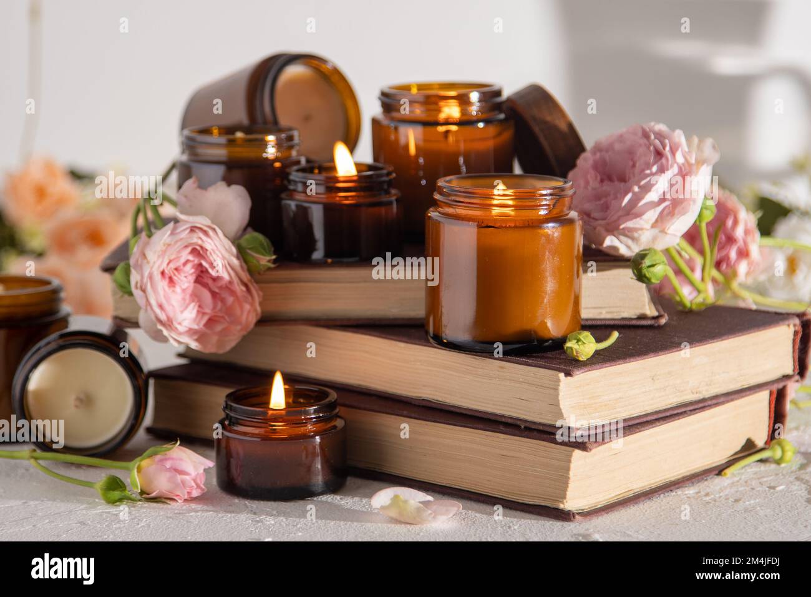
Operator: depth from camera for the large amber candle jar near column 503, row 263
Report lengths in centimetres. No need to be exact.
Robot: About 61 centimeters
Operator: From the camera, how far is the pink rose near column 641, row 188 (centimetres)? No need to be exact.
Robot: About 65 centimeters
Operator: How far would I have to move to get from the pink rose near column 641, row 188 to the large amber candle jar near column 503, row 263 in a straight line (centimetres)? No need to be exact.
Robot: About 7 centimeters
Operator: Is the spot at pixel column 735, row 376 less than 100 centimeters out from the lens?
Robot: Yes
